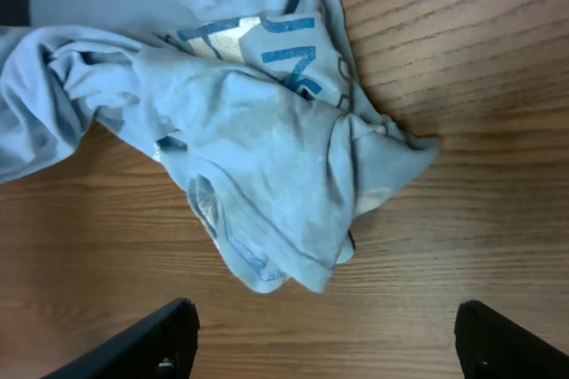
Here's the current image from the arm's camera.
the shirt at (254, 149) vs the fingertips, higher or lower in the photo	higher
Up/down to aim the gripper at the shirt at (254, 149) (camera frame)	up
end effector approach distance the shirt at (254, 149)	0.103 m
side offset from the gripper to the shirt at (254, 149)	left: 0.038 m
